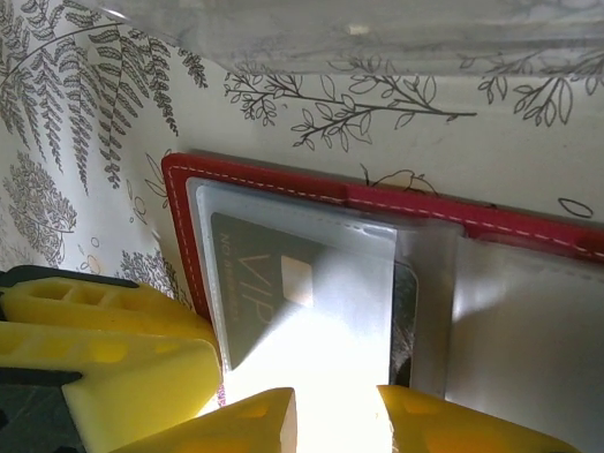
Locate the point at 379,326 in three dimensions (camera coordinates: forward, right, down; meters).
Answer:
(0.092, 0.016, 0.021)

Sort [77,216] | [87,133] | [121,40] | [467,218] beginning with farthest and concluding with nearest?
[77,216]
[87,133]
[121,40]
[467,218]

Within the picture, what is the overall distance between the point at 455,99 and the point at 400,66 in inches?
0.45

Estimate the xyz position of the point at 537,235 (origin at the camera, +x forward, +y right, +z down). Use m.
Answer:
(0.072, 0.039, 0.002)

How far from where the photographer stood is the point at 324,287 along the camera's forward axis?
0.097 metres

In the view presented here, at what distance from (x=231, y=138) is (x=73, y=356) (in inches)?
2.57

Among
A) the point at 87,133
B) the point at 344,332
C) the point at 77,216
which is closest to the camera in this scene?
the point at 344,332

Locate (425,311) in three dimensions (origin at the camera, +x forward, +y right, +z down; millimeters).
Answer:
(85, 24, 16)

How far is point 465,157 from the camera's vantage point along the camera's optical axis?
0.077 metres

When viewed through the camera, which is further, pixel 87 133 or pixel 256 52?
pixel 87 133

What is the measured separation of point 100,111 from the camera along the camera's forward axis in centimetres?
14.8

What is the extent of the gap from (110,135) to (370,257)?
0.342ft

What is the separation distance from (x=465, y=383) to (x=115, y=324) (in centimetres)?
10.1

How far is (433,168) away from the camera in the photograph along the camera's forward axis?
0.081m

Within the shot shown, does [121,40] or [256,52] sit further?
[121,40]

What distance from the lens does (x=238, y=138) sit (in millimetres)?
112

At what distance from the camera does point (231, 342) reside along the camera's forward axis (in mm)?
130

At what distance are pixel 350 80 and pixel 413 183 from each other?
23mm

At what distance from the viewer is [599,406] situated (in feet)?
0.240

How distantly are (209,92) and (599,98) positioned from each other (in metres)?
0.084

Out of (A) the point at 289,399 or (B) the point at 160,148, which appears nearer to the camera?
(A) the point at 289,399

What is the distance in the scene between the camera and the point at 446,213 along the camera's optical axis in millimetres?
81

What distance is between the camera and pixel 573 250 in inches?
2.73
